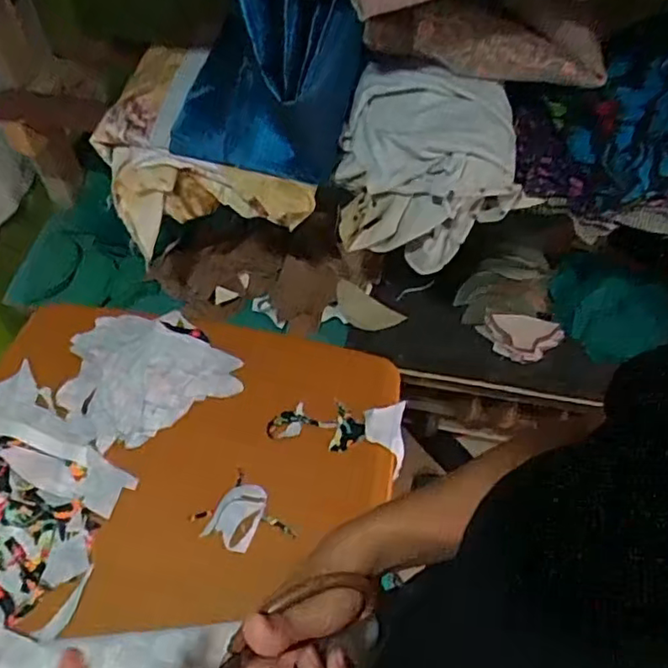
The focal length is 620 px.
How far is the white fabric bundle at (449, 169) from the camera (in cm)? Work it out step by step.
Edges: (433, 65), (433, 273)
Physical size ≈ 22.8 cm
Size in pixels = 273 - 65 = 208 px
Distance from the camera = focal length · physical size / size in pixels = 620 · 22.8 / 208 = 68.0 cm
